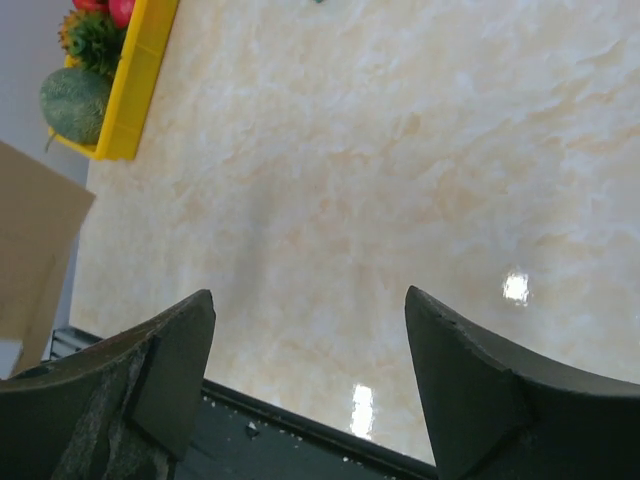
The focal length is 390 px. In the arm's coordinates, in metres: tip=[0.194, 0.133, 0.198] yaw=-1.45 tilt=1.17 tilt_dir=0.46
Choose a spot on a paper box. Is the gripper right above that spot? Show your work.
Paper box: pixel (43, 205)
Going straight down, the gripper lands at: (466, 306)
Offset right in the picture ≈ -0.139 m
Offset up in the picture ≈ 0.048 m
Picture right, in the arm's axes = (cos(yaw), sin(yaw)) = (cos(-1.45), sin(-1.45)) = (0.121, -0.993)
Picture up, in the arm's axes = (-sin(yaw), cos(yaw)) = (0.993, 0.121)
Move = offset right × picture right + offset up × picture up = -0.139 × (0.121, -0.993) + 0.048 × (0.993, 0.121) = (0.031, 0.144) m
New position = tip + move = (0.194, 0.133) + (0.031, 0.144) = (0.225, 0.277) m
Length of the move = √(0.031² + 0.144²) = 0.147 m
Lined up (within 0.02 m)? 0.147 ≥ 0.02, so no
